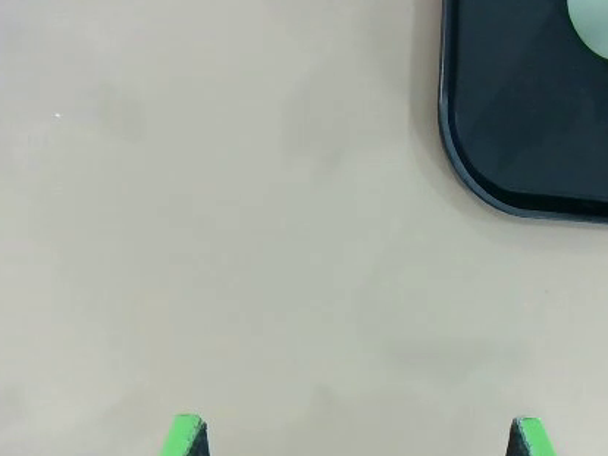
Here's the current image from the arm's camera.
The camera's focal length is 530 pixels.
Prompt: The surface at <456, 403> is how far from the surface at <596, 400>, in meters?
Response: Around 0.116 meters

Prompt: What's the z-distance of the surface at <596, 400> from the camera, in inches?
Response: Around 12.9 inches

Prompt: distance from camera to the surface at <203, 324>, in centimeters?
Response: Around 29.4 centimeters

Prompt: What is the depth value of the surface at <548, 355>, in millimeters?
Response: Around 320 millimeters

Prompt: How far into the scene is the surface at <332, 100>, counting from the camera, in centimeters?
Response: Around 29.2 centimeters

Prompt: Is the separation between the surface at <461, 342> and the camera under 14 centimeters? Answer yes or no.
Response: No

